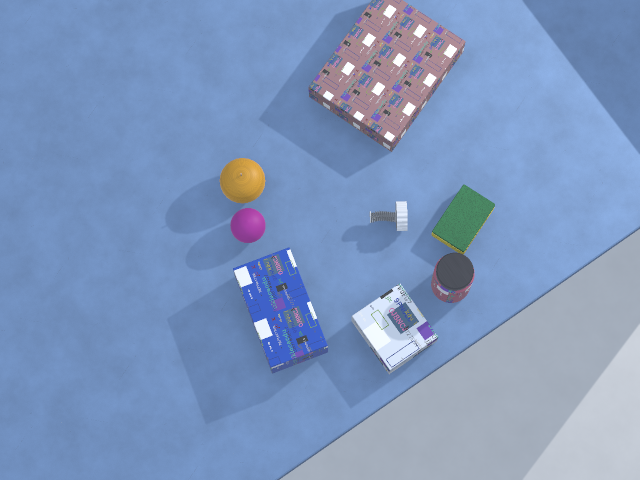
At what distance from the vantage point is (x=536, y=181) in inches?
112.34

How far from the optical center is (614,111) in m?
2.879

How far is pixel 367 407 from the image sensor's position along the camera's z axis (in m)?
2.774

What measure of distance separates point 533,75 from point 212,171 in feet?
1.811

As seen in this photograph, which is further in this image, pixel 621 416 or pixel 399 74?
pixel 621 416

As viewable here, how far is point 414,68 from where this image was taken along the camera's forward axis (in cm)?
283.9

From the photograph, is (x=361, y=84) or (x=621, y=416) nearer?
(x=361, y=84)

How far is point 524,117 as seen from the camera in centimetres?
287.7

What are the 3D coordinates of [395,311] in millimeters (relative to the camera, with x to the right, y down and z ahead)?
(119, 113, 2761)

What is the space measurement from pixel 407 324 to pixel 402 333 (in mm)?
16

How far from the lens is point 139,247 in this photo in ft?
9.294

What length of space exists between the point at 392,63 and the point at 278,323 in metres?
0.466

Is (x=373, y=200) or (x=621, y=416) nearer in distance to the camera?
(x=373, y=200)

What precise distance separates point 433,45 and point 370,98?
0.448 feet

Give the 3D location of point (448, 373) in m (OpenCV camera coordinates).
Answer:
(0.251, 0.260, 3.421)

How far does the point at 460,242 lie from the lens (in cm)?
280.3

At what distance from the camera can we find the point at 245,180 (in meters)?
2.788
